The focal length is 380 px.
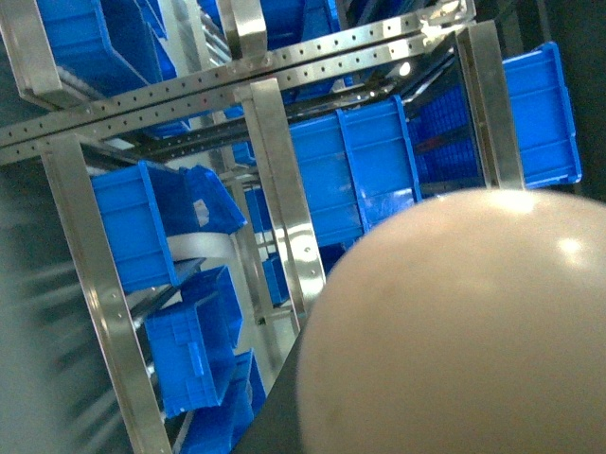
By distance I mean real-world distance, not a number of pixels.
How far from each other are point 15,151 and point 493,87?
4.537 ft

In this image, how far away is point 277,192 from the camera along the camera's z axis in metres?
0.994

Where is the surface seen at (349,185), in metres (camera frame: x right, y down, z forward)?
(0.102, -0.135, 1.030)

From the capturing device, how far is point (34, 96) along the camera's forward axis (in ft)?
3.339

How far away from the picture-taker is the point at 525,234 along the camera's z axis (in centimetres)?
6.3

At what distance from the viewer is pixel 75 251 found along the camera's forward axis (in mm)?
1015

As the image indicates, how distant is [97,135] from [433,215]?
129.2 cm

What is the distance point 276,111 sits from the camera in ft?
3.218

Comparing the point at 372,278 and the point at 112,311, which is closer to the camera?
the point at 372,278

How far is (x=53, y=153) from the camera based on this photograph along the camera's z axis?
3.348 ft

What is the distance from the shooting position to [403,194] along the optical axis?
1.044 m

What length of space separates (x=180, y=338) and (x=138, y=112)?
694mm

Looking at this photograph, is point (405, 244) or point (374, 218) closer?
point (405, 244)

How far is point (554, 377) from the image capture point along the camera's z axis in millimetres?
53

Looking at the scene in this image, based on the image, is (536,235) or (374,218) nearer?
(536,235)

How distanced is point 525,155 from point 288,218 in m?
0.674

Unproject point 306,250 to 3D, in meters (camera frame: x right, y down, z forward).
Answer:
(-0.014, 0.038, 1.003)

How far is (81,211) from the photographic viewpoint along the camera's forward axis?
102.6cm

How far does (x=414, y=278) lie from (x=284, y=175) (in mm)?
945

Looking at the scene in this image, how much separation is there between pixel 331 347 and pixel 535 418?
0.033 meters

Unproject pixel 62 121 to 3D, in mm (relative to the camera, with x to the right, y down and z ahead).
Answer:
(-743, -343, 1132)
